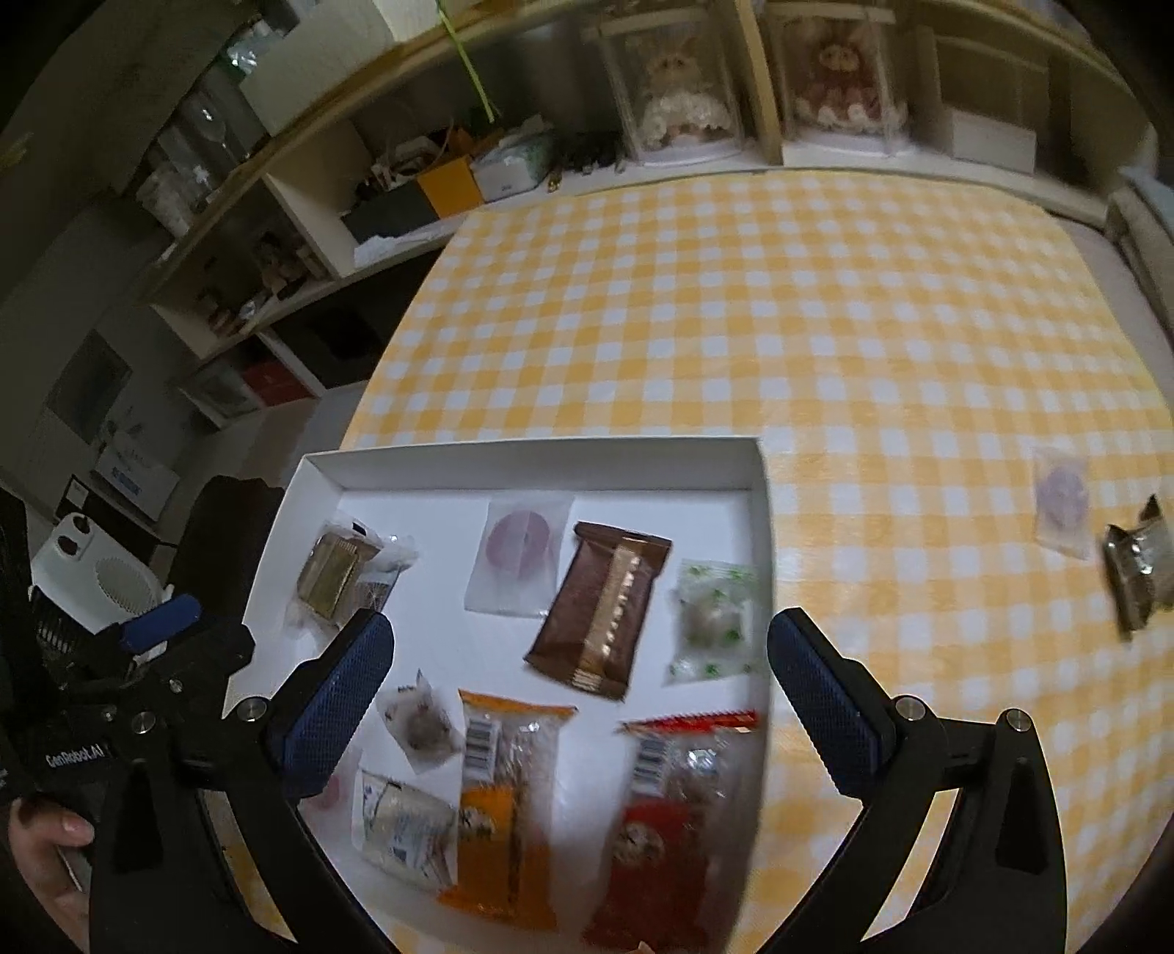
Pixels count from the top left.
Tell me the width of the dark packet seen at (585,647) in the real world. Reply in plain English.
I'd estimate 4.8 centimetres.
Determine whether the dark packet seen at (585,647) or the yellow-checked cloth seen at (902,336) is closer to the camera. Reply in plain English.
The dark packet, by the look of it.
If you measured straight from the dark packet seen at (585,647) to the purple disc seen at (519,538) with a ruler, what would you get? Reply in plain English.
About 8.3 centimetres, straight-line.
